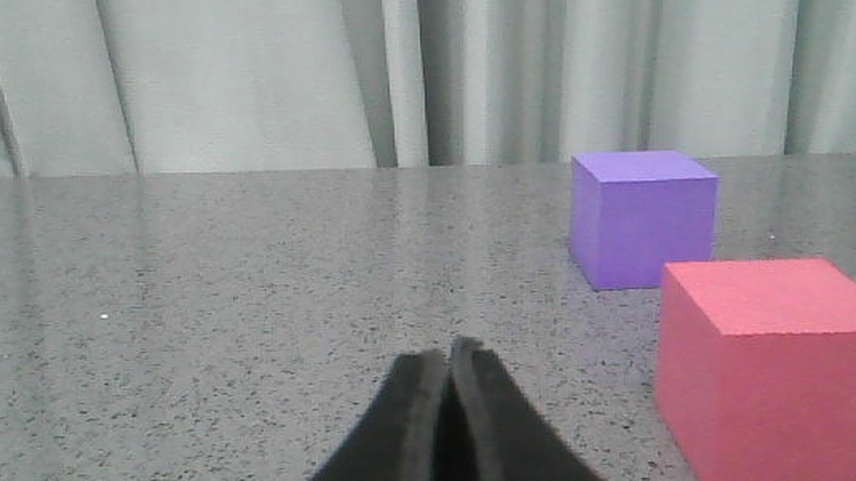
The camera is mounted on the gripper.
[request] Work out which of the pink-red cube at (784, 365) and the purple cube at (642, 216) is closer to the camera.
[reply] the pink-red cube
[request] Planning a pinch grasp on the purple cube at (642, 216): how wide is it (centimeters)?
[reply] 7.7 cm
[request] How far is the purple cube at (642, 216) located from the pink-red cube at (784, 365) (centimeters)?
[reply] 16.6 cm
